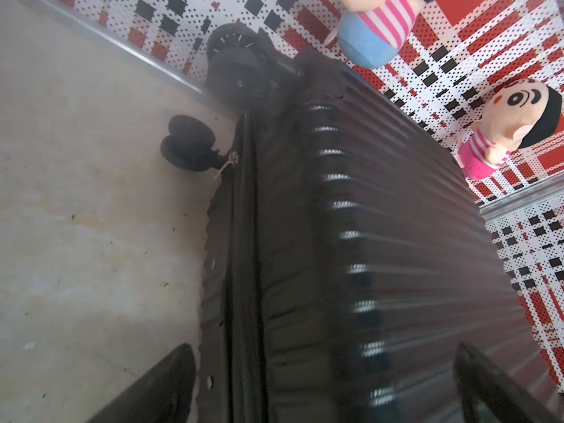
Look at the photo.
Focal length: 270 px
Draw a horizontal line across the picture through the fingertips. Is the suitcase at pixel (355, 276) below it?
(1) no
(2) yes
(1) no
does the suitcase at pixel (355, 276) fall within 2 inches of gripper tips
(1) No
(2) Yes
(1) No
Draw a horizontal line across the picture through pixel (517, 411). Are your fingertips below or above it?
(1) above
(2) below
(1) above
